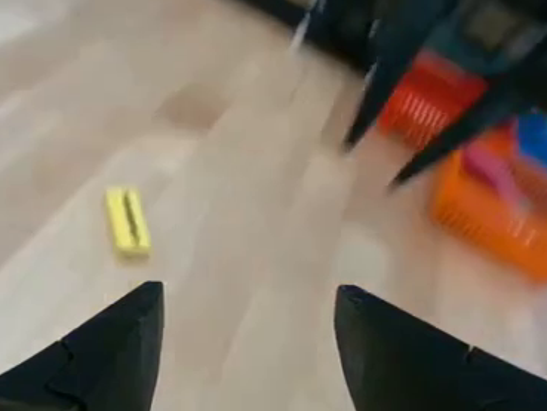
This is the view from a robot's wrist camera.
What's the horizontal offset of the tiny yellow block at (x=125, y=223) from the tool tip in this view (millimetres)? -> left: 63 mm
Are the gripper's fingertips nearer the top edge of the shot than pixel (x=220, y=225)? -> no
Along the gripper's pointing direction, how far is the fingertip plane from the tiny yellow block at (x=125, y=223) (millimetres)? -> 206 mm
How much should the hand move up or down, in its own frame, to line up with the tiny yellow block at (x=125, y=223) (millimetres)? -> down: 57 mm
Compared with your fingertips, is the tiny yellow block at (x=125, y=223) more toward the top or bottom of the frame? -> top
